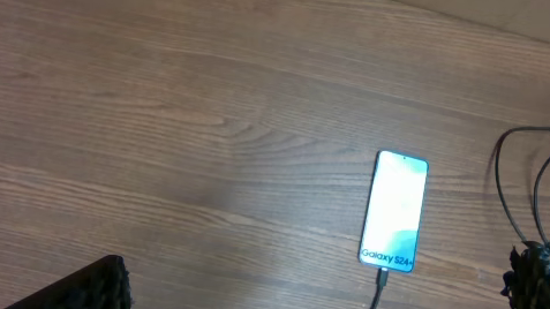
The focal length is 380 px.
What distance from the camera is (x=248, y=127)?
0.524 meters

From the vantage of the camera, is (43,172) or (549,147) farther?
(549,147)

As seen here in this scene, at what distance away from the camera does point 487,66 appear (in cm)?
56.6

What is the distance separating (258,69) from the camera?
542 mm

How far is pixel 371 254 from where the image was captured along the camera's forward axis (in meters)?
0.491

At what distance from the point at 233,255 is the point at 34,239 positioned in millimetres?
239

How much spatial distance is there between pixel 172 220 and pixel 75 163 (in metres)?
0.144

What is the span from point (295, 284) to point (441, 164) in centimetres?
26.7

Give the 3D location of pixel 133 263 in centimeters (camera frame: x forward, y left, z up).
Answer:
(48.0, 17.2, -13.3)

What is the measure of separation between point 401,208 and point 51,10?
1.828 ft

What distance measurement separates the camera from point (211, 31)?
1.802 feet

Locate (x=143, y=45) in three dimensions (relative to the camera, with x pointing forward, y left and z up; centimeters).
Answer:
(53.9, 18.3, 15.3)

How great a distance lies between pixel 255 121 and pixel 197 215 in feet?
0.479

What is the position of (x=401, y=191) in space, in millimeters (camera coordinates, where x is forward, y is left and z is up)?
(509, -177, -52)

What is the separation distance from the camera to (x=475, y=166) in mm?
531

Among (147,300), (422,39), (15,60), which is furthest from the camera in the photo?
(422,39)

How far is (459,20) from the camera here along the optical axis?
0.580m

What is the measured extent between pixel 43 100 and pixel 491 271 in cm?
64.9

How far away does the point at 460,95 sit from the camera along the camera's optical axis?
55.3cm

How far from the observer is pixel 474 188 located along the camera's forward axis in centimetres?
52.4

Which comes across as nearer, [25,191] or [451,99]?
[25,191]

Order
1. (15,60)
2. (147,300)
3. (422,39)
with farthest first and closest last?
(422,39) → (15,60) → (147,300)
